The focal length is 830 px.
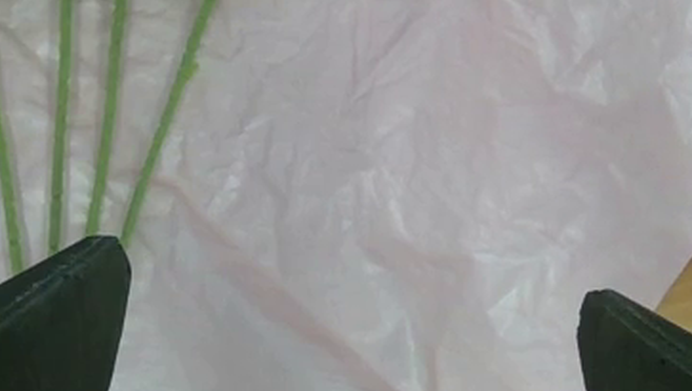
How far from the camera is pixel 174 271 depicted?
0.37 meters

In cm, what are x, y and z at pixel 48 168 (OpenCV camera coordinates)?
(-13.6, -1.2, 37.6)

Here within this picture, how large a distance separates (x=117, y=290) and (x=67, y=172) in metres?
0.25

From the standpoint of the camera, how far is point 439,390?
38.4cm

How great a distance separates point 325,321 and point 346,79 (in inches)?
4.78

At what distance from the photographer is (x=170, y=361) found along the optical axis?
14.34 inches

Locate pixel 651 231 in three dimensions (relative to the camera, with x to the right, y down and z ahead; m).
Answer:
(0.159, 0.019, 0.428)

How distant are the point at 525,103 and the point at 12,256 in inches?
10.21

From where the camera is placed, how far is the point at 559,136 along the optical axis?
1.406 feet

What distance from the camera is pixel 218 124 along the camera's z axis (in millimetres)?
396

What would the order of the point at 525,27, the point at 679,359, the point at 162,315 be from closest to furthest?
1. the point at 679,359
2. the point at 162,315
3. the point at 525,27

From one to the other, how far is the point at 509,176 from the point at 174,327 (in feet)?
0.59

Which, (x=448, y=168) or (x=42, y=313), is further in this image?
(x=448, y=168)

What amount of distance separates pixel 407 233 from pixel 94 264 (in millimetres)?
272

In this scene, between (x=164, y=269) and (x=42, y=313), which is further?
(x=164, y=269)

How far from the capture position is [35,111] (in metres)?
0.38

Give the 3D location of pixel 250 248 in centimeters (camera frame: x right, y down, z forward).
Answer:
(-4.4, 2.5, 38.2)

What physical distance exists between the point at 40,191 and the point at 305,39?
14.9 cm

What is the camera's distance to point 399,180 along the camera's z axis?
0.40m

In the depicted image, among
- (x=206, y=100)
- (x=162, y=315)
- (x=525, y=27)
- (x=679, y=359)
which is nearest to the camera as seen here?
(x=679, y=359)

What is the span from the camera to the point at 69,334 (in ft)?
0.41

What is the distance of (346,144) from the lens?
15.83 inches

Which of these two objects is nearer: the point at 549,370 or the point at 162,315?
the point at 162,315
